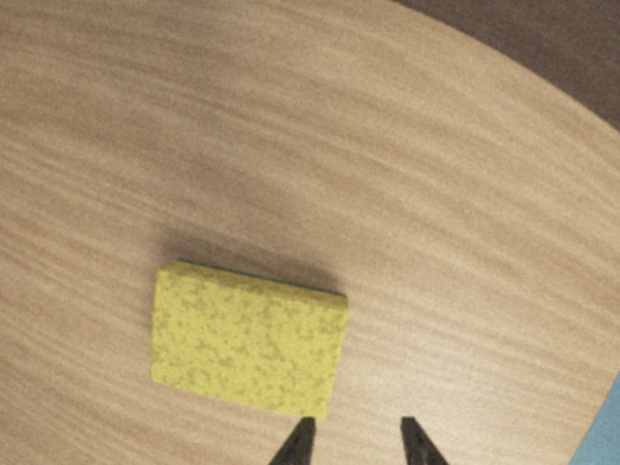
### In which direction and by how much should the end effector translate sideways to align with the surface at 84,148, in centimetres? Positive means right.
-16.8

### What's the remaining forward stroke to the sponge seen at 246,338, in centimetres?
4.2

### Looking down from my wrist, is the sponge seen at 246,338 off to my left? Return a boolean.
True

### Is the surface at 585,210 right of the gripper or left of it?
right

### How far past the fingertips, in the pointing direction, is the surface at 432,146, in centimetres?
7.5

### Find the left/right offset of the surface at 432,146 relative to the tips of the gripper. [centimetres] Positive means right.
+4.1

